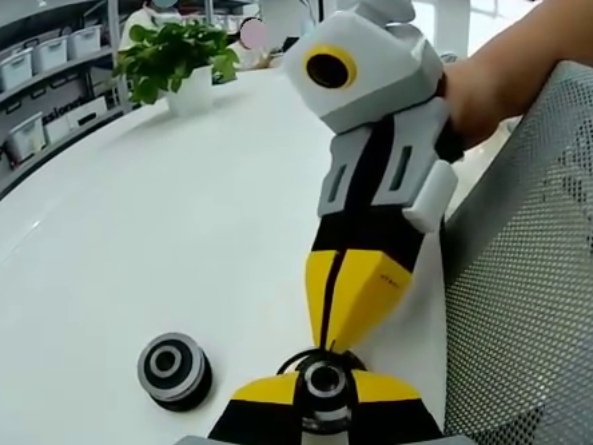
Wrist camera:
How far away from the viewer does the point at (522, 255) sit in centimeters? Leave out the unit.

14.2

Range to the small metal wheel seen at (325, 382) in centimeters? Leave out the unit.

11.9

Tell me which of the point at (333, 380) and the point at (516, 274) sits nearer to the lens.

point at (333, 380)

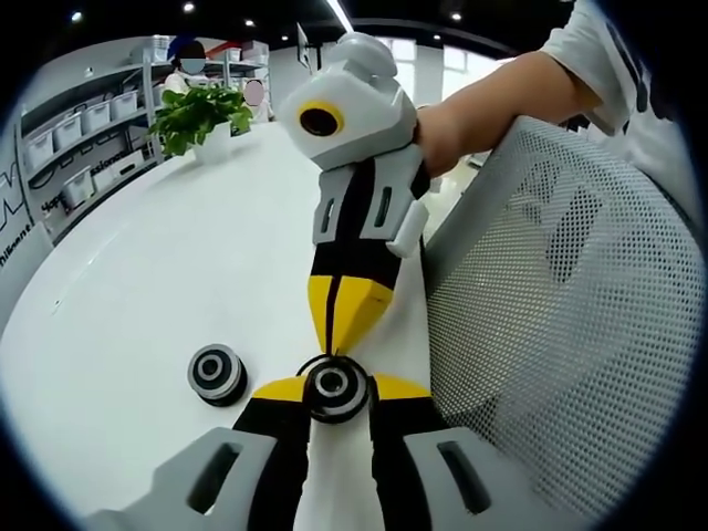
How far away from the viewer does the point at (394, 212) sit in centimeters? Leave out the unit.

12.2

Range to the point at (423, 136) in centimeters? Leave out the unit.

15.1

